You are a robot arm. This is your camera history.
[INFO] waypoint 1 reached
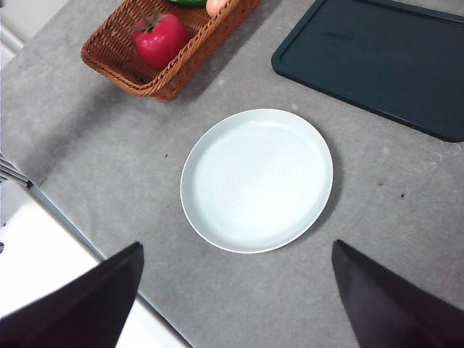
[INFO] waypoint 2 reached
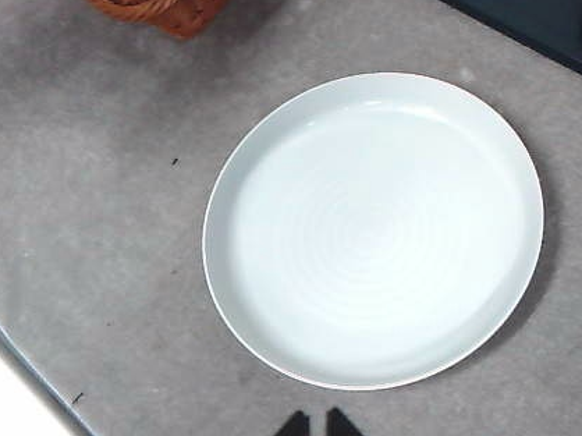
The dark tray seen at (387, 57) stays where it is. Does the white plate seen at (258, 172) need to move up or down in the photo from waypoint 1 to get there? up
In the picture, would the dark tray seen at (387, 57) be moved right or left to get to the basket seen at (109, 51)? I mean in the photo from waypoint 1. left
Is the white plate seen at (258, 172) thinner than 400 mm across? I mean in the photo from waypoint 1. yes
